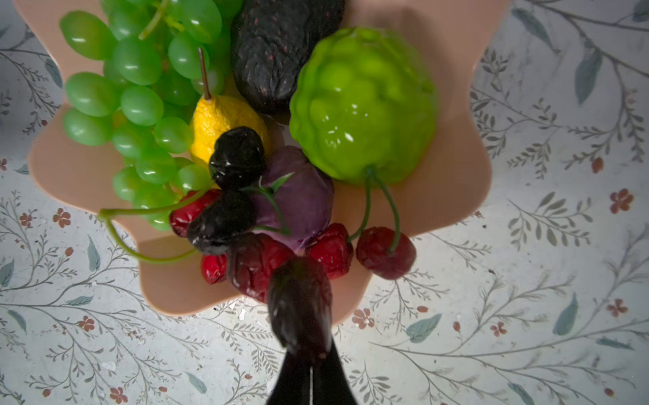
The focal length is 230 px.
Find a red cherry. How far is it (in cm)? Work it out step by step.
Position in the image: (388, 265)
Edge pixels: (358, 243), (413, 263)
Size in pixels = √((413 − 358)² + (263 − 243)²) = 59 px
Physical size ≈ 2.9 cm
Distance = focal length × physical size ÷ size in pixels = 230 × 2.9 ÷ 59 = 11.3 cm
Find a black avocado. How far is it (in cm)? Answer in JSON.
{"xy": [278, 28], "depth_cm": 11.5}
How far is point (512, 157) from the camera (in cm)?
16.8
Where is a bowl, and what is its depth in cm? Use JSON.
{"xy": [449, 30], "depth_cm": 11.3}
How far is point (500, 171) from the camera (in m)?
0.170
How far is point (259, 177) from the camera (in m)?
0.112
